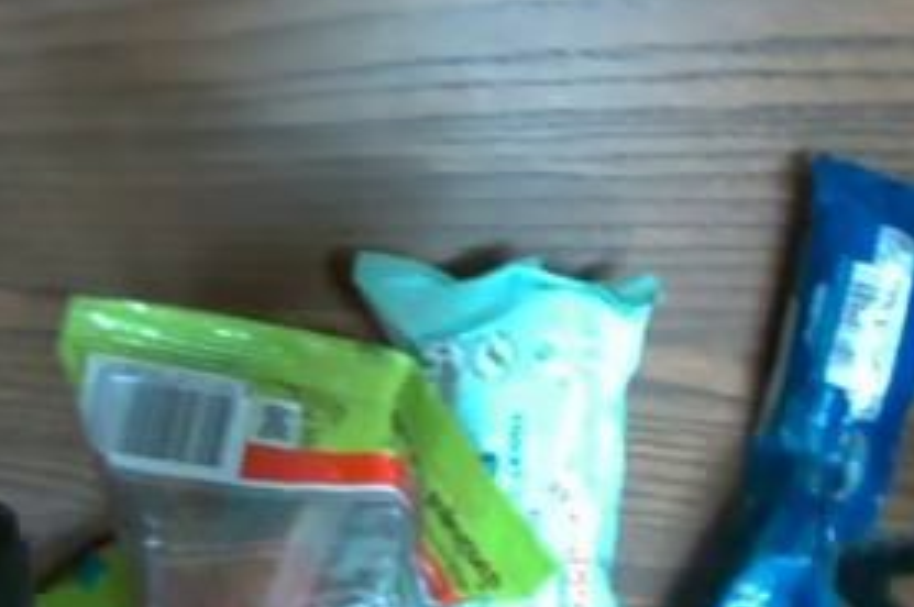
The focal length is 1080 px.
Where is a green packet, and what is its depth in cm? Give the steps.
Pixel: (315, 516)
Edge pixels: (117, 534), (551, 571)
Apparent size = sqrt((551 - 117)^2 + (571 - 534)^2) = 436 px
True size ≈ 10.0 cm
Depth = focal length * true size / apparent size = 1080 * 10.0 / 436 = 24.8 cm
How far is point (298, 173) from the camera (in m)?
0.312
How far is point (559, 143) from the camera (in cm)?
32.4
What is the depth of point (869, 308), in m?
0.319
